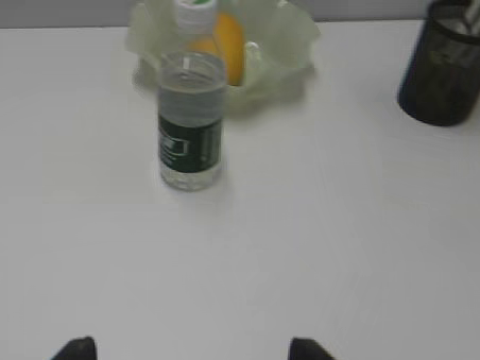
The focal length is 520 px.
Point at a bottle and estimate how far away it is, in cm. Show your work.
Pixel: (191, 80)
Edge pixels: (158, 95), (224, 95)
Size in the image = 224 - 158 = 66 px
Actual size ≈ 5.3 cm
Depth = focal length × actual size / size in the image = 520 × 5.3 / 66 = 41.8 cm
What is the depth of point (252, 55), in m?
0.63
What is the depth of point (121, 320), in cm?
39.3
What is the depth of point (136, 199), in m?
0.48
